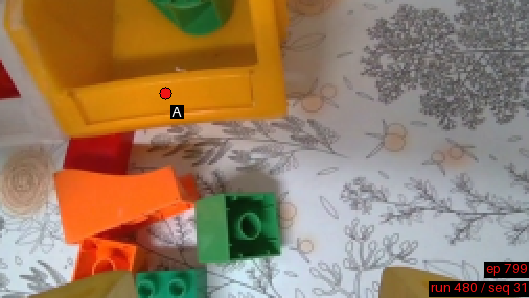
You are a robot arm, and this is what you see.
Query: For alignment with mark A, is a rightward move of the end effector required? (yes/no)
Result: no
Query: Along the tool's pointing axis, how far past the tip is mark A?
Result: 123 mm
